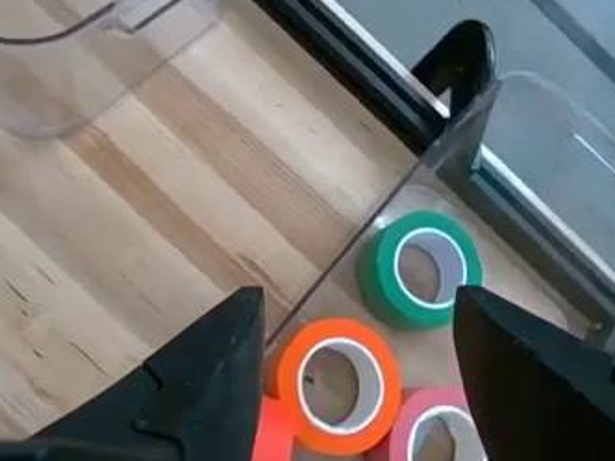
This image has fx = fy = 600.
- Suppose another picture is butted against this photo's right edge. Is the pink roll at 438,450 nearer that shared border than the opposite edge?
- yes
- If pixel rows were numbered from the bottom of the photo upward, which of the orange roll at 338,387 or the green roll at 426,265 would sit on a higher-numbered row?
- the green roll
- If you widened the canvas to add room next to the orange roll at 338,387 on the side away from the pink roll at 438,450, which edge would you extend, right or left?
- left
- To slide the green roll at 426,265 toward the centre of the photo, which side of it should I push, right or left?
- right
